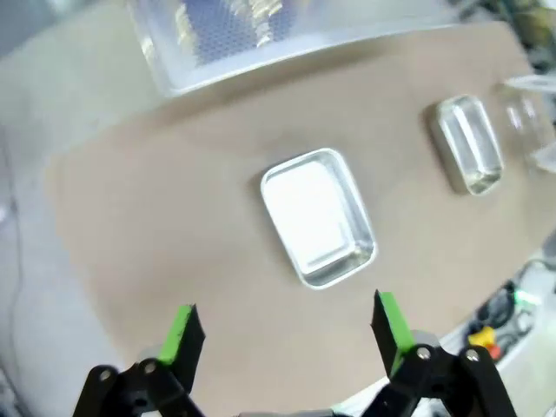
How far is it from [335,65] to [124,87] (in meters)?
1.02

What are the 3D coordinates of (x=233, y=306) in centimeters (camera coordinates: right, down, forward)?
(-7.0, 14.4, 47.3)

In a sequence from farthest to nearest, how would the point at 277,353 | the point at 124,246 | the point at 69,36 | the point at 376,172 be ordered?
the point at 69,36 → the point at 376,172 → the point at 277,353 → the point at 124,246

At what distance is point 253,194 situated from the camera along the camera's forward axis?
1.577ft

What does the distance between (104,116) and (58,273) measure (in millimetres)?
655

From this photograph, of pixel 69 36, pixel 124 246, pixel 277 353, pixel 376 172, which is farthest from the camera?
pixel 69 36

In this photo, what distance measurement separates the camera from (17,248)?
3.079ft

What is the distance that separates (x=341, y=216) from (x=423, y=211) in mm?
173

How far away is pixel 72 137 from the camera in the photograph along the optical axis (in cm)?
110.7

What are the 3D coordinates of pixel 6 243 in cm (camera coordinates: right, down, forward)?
(-107.3, 12.0, 90.7)

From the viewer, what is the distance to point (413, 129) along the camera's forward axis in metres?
0.55

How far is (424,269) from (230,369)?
393 mm

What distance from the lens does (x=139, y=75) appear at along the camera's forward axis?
46.01 inches

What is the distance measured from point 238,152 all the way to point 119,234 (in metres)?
0.22

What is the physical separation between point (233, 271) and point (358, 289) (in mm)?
215

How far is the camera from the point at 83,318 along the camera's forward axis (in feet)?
3.15

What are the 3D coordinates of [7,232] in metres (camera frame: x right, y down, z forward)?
(-1.084, 0.076, 0.925)

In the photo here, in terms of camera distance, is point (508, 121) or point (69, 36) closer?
point (508, 121)

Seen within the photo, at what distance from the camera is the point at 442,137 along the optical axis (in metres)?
0.53

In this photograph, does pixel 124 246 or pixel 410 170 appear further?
pixel 410 170

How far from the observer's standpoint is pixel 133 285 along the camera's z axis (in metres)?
0.44

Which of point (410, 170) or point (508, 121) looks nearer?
point (410, 170)

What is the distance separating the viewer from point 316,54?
50.9cm
